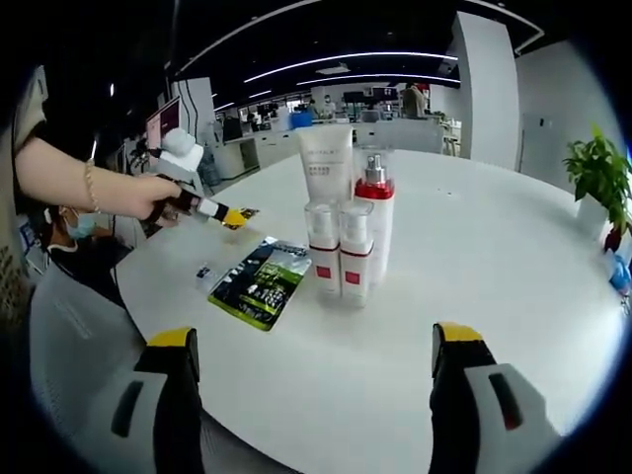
<question>At which pixel can you see the red-capped pump bottle, and how far away, in m?</question>
<answer>x=377, y=223, 0.20 m</answer>
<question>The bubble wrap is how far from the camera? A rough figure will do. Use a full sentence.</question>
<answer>This photo doesn't show any bubble wrap.</answer>
